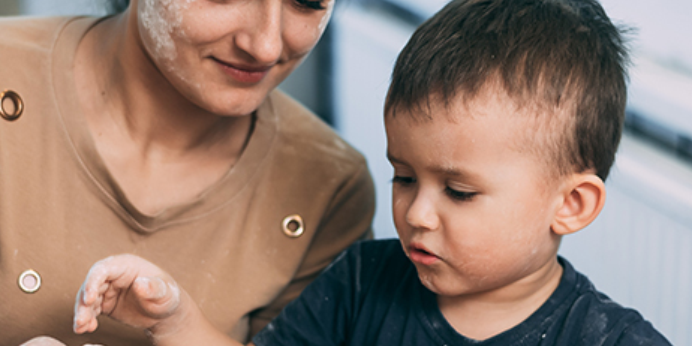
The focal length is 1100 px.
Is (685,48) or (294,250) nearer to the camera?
(294,250)

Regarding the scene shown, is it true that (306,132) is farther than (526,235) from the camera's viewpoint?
Yes

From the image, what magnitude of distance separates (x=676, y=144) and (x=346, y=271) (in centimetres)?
90

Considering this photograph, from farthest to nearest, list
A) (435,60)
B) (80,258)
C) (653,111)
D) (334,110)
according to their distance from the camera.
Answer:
(334,110) → (653,111) → (80,258) → (435,60)

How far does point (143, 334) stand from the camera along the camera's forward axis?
48.5 inches

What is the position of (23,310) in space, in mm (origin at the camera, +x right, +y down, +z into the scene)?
(-350, 150, 1196)

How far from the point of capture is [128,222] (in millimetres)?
1227

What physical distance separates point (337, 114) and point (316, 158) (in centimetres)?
193

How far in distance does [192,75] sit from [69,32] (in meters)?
0.22

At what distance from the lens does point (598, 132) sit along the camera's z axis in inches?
40.6

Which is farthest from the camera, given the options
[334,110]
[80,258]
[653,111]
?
[334,110]

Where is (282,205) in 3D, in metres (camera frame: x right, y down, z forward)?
(-0.08, 0.04, 1.31)

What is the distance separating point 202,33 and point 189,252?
0.88ft

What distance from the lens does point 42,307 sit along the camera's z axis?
3.95ft

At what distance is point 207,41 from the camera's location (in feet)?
3.69

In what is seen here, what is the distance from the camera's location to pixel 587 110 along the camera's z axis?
101 cm

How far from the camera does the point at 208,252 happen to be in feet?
4.13

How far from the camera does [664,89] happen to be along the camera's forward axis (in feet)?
6.09

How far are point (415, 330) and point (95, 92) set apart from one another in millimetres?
462

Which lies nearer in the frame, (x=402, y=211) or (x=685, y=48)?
(x=402, y=211)

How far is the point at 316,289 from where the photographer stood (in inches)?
46.5

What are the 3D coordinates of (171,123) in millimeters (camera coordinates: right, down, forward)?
(-200, -57, 1266)

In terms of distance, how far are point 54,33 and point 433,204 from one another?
536mm
